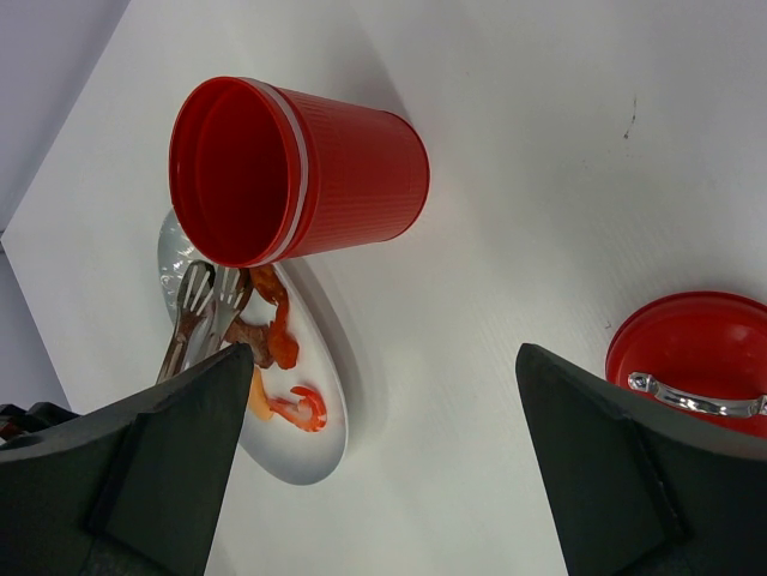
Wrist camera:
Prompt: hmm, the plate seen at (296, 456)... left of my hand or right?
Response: Left.

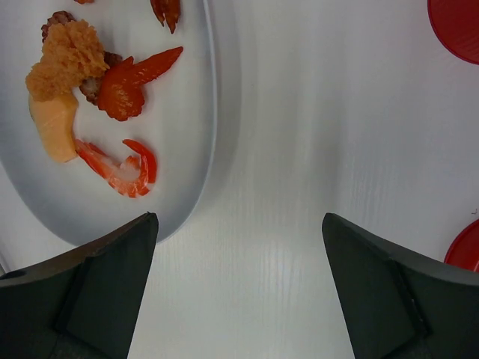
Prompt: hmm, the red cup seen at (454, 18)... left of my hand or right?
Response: Right.

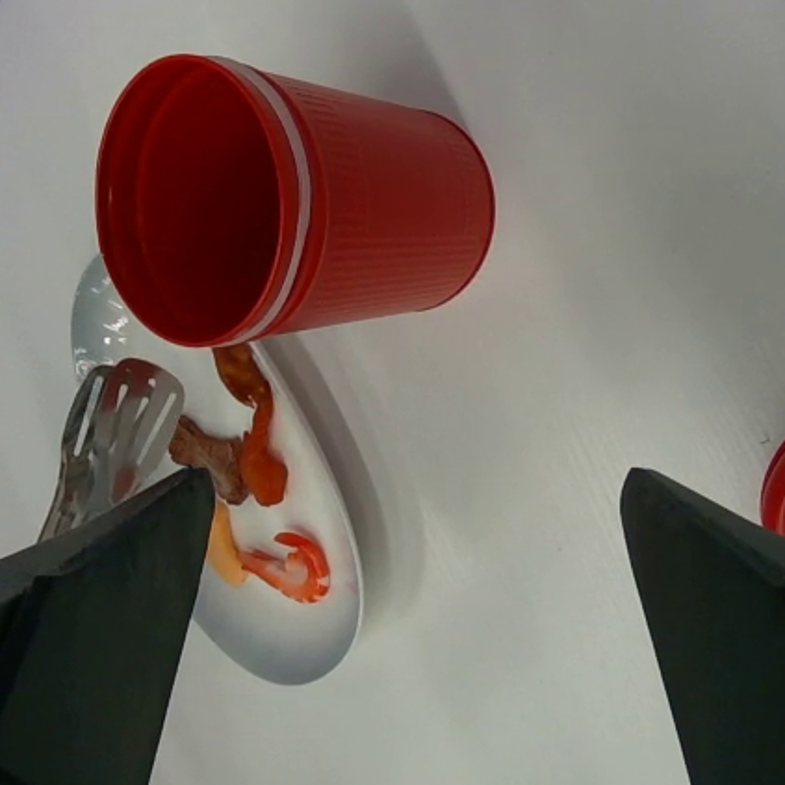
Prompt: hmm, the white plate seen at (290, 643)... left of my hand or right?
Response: Left.

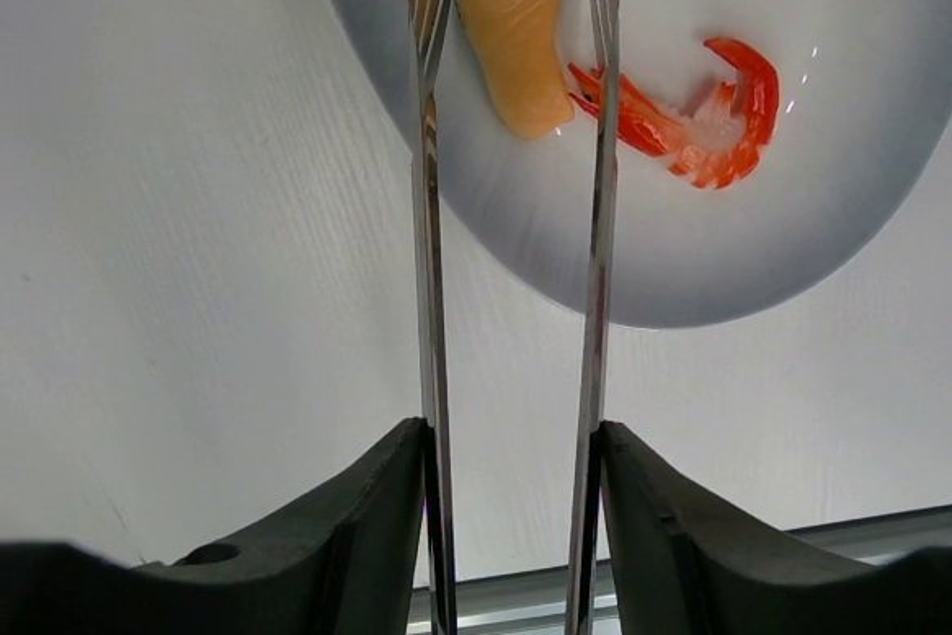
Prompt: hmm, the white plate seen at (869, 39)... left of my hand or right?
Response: Right.

